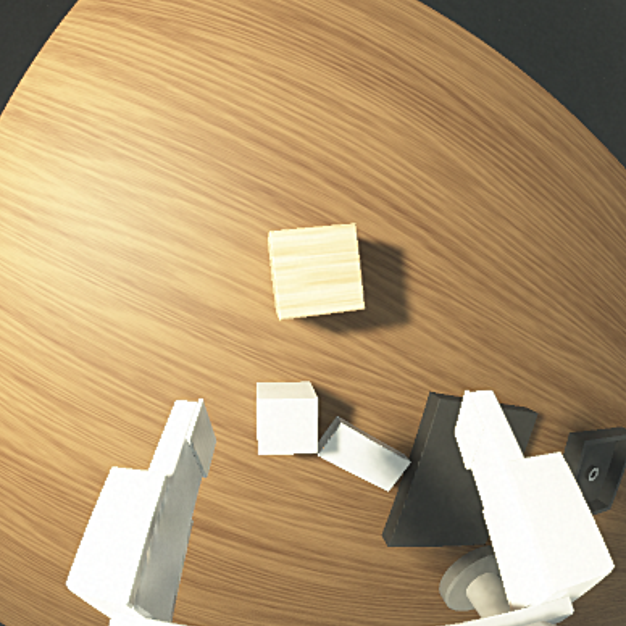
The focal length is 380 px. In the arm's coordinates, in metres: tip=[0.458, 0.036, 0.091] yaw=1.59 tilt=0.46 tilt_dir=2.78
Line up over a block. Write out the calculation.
Block: at (286, 418)
Where the gripper would land: (297, 348)
Offset right in the image ≈ -0.014 m
Offset up in the image ≈ -0.040 m
Image right, in the arm's axes = (cos(yaw), sin(yaw)) = (cos(1.59), sin(1.59)) = (-0.019, 1.000)
Image up, in the arm's axes = (-sin(yaw), cos(yaw)) = (-1.000, -0.019)
Move = offset right * image right + offset up * image up = -0.014 * (-0.019, 1.000) + (-0.040) * (-1.000, -0.019) = (0.040, -0.013) m
Target = tip + move = (0.458, 0.036) + (0.040, -0.013) = (0.498, 0.023) m
Distance to move = sqrt(0.040^2 + (-0.013)^2) = 0.042 m
Already lined up (within 0.02 m)? 0.042 >= 0.02, so no
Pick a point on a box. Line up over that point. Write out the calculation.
Box: at (442, 481)
Where the gripper would land: (297, 348)
Offset right in the image ≈ 0.116 m
Offset up in the image ≈ -0.122 m
Image right, in the arm's axes = (cos(yaw), sin(yaw)) = (cos(1.59), sin(1.59)) = (-0.019, 1.000)
Image up, in the arm's axes = (-sin(yaw), cos(yaw)) = (-1.000, -0.019)
Move = offset right * image right + offset up * image up = 0.116 * (-0.019, 1.000) + (-0.122) * (-1.000, -0.019) = (0.120, 0.118) m
Target = tip + move = (0.458, 0.036) + (0.120, 0.118) = (0.578, 0.154) m
Distance to move = sqrt(0.120^2 + 0.118^2) = 0.168 m
Already lined up (within 0.02 m)? 0.168 >= 0.02, so no
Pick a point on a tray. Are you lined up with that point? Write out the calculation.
Tray: at (602, 460)
Where the gripper would land: (297, 348)
Offset right in the image ≈ 0.358 m
Offset up in the image ≈ -0.171 m
Image right, in the arm's axes = (cos(yaw), sin(yaw)) = (cos(1.59), sin(1.59)) = (-0.019, 1.000)
Image up, in the arm's axes = (-sin(yaw), cos(yaw)) = (-1.000, -0.019)
Move = offset right * image right + offset up * image up = 0.358 * (-0.019, 1.000) + (-0.171) * (-1.000, -0.019) = (0.164, 0.361) m
Target = tip + move = (0.458, 0.036) + (0.164, 0.361) = (0.622, 0.397) m
Distance to move = sqrt(0.164^2 + 0.361^2) = 0.397 m
Lined up (within 0.02 m)? 0.397 >= 0.02, so no
